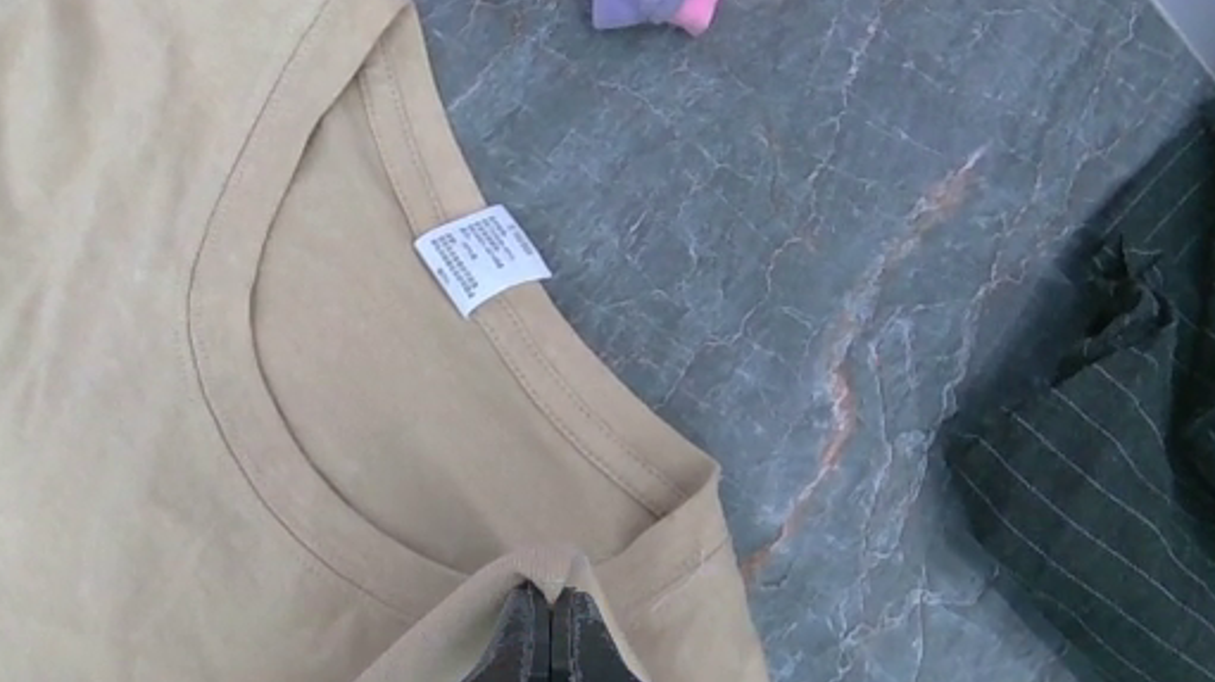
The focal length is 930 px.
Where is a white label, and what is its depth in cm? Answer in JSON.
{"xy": [479, 255], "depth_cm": 27.2}
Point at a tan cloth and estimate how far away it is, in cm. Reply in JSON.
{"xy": [167, 438], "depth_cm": 26.7}
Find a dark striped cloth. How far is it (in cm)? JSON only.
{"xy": [1154, 493], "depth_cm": 25.3}
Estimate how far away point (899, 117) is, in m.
0.301
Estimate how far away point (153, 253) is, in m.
0.272
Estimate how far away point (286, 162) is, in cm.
27.6
